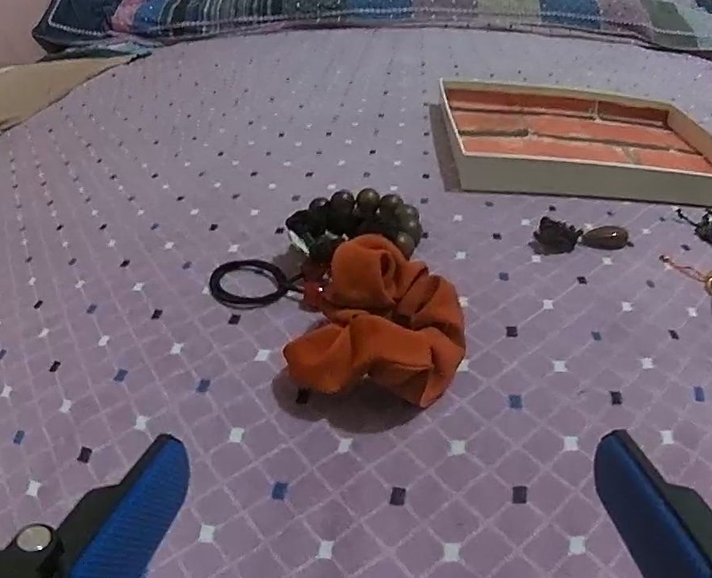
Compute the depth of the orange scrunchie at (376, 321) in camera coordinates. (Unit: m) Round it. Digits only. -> 0.22
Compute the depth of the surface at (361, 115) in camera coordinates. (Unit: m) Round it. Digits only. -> 0.57
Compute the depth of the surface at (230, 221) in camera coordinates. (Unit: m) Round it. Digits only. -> 0.38
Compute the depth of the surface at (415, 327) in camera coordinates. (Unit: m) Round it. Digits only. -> 0.25
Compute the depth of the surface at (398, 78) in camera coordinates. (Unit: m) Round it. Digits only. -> 0.69
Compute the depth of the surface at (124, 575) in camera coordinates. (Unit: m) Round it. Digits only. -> 0.07
